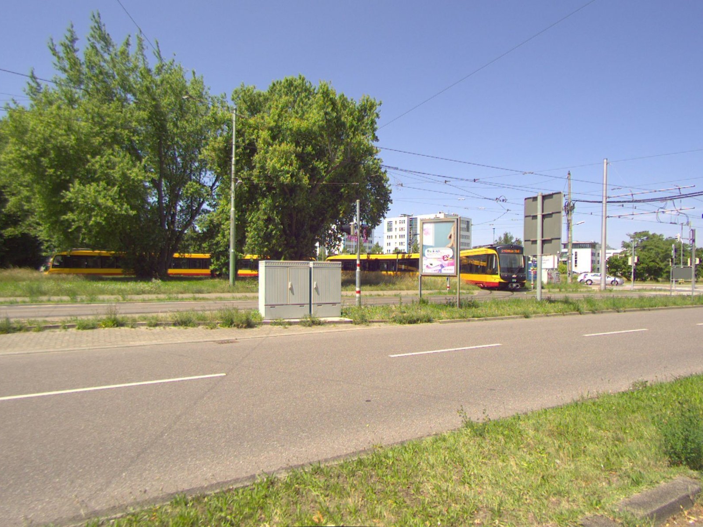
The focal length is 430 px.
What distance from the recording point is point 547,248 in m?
17.8

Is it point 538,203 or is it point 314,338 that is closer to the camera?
point 314,338

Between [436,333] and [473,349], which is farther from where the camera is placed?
[436,333]

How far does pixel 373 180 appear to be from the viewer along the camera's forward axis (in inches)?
1787

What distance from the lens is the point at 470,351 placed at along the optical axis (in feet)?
26.2

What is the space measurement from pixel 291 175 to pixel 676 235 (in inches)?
2053

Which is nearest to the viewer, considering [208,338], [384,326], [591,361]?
[591,361]

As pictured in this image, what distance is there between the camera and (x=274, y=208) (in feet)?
89.1

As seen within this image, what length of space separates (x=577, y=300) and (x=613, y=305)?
1.40m

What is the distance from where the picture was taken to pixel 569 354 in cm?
780

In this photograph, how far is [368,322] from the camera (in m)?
12.2

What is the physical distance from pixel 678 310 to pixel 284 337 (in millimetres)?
16265

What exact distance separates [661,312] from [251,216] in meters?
21.2

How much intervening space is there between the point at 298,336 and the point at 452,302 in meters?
6.89

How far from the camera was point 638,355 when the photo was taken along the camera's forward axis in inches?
311

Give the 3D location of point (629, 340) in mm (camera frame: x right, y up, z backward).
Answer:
(5939, -1589, -9495)

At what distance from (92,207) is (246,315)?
77.8 ft

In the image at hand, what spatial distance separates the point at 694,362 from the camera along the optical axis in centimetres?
734

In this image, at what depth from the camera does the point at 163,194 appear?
40.9 metres

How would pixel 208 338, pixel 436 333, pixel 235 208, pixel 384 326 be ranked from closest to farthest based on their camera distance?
pixel 208 338 → pixel 436 333 → pixel 384 326 → pixel 235 208

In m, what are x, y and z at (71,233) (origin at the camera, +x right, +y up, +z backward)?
(-23.00, 2.35, -34.66)

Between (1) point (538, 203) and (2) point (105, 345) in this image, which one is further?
(1) point (538, 203)

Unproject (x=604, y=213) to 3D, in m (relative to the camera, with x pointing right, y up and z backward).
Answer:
(20.10, 3.82, -35.28)
